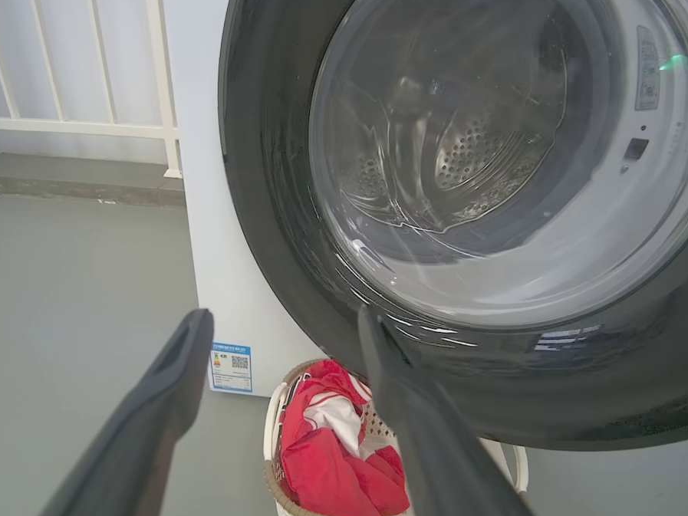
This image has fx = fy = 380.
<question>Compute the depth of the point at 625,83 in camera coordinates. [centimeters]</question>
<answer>38.8 centimetres</answer>
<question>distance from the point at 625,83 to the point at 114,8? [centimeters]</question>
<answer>115.7 centimetres</answer>
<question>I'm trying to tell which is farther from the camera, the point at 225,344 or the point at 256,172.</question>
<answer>the point at 225,344</answer>
